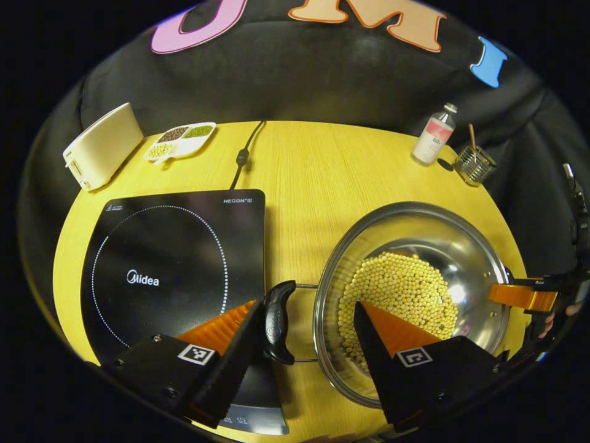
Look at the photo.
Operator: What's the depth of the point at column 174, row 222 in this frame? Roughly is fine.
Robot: Roughly 19 cm from the viewpoint.
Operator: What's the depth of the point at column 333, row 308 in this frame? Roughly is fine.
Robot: Roughly 17 cm from the viewpoint.
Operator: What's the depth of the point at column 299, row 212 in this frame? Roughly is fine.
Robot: Roughly 27 cm from the viewpoint.
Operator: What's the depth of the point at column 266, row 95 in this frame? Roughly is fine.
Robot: Roughly 36 cm from the viewpoint.
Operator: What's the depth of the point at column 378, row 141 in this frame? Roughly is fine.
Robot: Roughly 40 cm from the viewpoint.
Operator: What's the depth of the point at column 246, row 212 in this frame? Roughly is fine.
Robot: Roughly 21 cm from the viewpoint.
